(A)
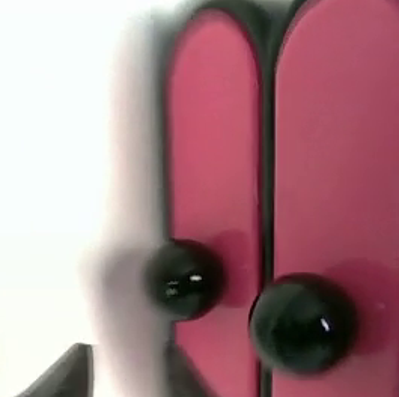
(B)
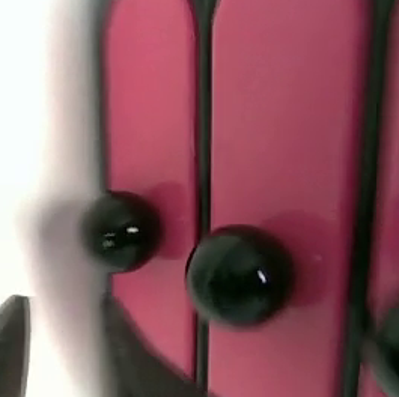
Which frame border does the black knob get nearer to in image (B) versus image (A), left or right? Left
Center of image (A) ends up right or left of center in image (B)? Left
